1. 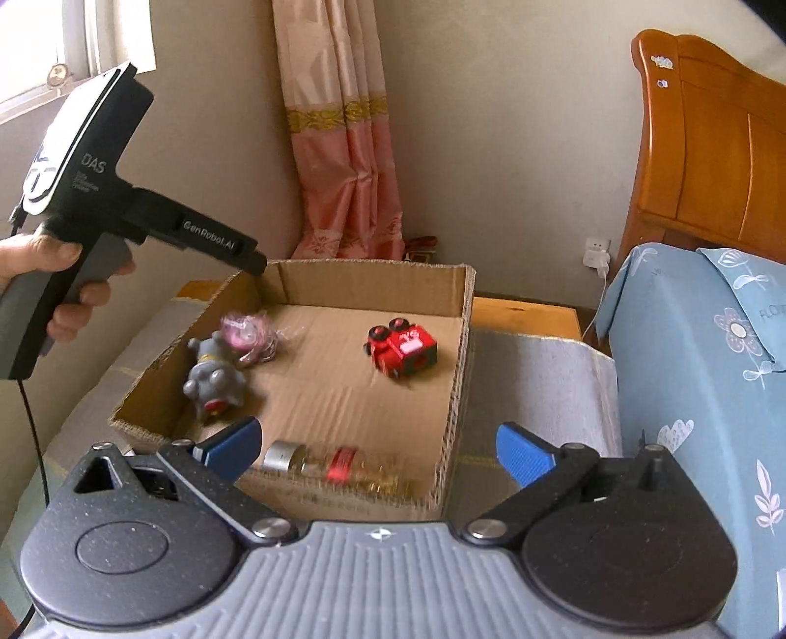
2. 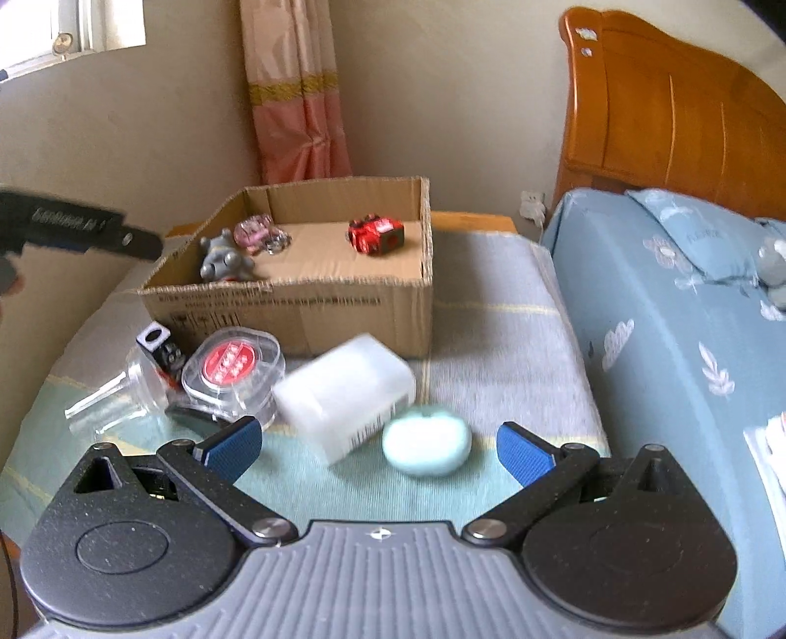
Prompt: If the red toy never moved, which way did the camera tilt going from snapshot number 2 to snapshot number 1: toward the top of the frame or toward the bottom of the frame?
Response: toward the top of the frame

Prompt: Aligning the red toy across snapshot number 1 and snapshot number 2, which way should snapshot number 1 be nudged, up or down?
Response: up

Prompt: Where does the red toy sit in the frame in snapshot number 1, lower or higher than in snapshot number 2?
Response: lower

